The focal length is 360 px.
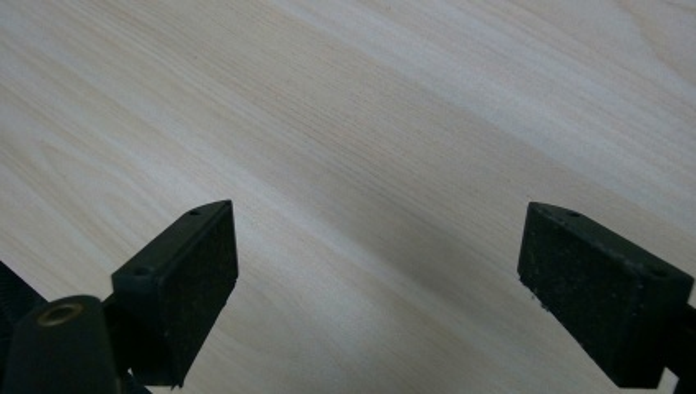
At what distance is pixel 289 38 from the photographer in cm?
16.6

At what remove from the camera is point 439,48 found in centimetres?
15.2

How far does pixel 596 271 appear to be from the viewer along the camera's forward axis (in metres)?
0.072

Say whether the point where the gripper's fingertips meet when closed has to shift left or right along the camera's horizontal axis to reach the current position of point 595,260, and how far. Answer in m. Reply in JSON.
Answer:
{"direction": "right", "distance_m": 0.042}

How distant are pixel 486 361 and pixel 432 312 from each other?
2.8 cm

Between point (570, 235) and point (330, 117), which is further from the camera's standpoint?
point (330, 117)

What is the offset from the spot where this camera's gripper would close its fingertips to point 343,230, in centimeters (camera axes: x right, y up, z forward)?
(-1.0, -0.8, 4.5)

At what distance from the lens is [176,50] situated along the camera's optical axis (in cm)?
17.7

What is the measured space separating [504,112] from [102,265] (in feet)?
0.672

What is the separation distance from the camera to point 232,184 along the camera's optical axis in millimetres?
169

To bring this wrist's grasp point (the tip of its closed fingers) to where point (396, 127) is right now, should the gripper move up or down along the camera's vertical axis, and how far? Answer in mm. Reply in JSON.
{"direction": "up", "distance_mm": 37}

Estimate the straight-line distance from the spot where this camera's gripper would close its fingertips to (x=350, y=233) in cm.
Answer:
4.6

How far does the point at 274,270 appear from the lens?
0.163 metres

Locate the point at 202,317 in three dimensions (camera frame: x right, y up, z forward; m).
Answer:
(-0.032, -0.027, 0.079)

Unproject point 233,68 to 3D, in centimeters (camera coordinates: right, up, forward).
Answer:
(-5.4, 6.2, 17.1)

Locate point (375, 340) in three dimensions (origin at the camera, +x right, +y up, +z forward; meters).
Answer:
(0.012, -0.062, 0.153)

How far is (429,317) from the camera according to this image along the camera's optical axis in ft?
0.488

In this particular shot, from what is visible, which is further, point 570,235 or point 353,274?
point 353,274

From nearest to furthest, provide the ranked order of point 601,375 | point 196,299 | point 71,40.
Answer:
point 196,299
point 601,375
point 71,40

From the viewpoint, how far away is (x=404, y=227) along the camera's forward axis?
0.152 meters

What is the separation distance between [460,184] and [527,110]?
40 mm

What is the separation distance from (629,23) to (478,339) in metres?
0.138

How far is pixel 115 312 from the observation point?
64mm

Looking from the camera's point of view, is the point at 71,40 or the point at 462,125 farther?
the point at 71,40

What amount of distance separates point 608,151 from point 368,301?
113 mm

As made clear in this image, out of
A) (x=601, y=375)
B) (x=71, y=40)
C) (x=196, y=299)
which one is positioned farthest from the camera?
(x=71, y=40)

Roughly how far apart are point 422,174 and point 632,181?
0.079m
